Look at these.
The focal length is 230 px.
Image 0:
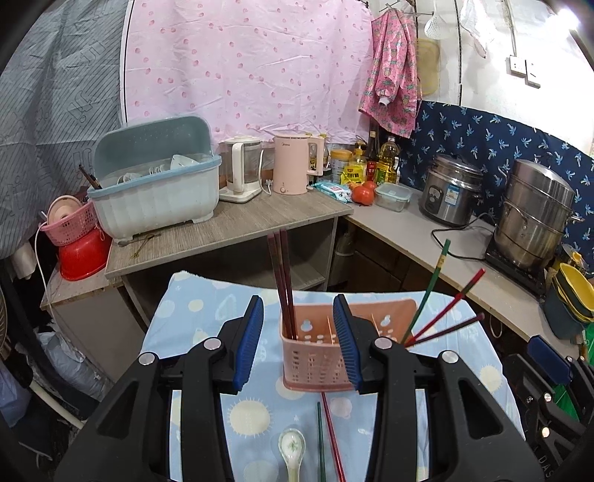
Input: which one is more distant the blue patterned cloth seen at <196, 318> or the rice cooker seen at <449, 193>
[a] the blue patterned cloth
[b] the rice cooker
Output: b
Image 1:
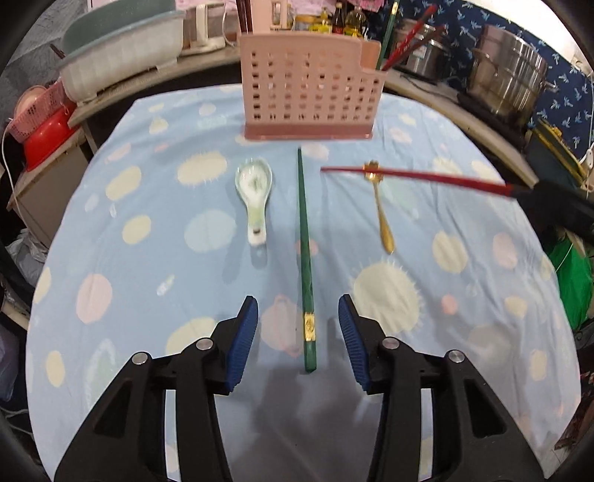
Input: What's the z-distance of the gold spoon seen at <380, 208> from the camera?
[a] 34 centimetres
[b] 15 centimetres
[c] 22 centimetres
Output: c
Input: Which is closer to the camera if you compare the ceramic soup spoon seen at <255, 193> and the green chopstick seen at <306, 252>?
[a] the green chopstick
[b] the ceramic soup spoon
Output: a
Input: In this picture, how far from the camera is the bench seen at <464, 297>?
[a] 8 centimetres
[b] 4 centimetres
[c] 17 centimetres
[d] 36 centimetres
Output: c
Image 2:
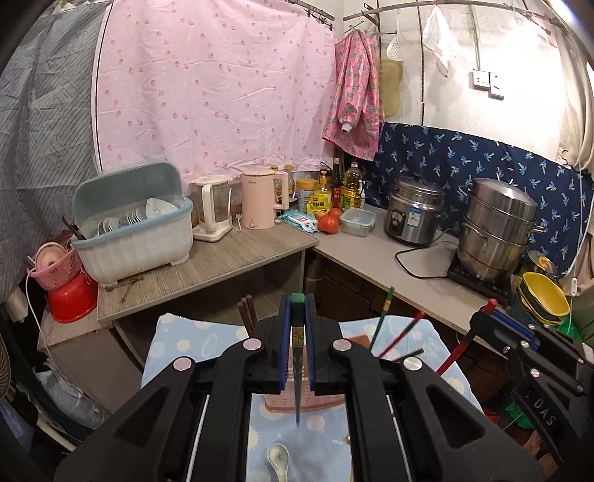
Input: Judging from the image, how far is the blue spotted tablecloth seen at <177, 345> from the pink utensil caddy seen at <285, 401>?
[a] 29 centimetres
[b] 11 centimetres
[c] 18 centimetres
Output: a
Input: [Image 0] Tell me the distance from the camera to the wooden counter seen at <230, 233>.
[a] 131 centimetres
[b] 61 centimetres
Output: b
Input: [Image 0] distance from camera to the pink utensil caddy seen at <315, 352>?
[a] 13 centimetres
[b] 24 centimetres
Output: b
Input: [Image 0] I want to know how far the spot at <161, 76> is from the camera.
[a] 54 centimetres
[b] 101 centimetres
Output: a
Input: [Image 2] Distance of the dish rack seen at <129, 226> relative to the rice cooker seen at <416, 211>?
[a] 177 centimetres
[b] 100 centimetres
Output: b
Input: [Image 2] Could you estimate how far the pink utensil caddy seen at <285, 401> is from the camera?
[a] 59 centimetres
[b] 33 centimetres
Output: b
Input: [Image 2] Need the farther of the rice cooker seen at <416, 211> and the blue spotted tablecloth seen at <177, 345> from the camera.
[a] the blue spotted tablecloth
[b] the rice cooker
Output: b
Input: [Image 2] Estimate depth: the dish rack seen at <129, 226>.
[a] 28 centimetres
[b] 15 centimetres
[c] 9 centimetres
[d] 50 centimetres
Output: d
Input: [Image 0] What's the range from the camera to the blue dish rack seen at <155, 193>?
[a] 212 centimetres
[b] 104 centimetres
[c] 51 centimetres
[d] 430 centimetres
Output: c
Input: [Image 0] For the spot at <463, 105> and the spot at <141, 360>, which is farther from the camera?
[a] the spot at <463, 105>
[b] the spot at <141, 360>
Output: a
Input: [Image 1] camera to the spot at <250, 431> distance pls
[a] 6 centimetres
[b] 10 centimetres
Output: b
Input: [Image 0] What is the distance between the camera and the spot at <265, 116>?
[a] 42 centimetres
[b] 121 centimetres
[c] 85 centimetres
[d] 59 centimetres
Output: c
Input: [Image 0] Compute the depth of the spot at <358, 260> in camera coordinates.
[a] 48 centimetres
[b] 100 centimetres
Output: b
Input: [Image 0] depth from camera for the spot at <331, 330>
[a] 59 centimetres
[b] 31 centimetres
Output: b
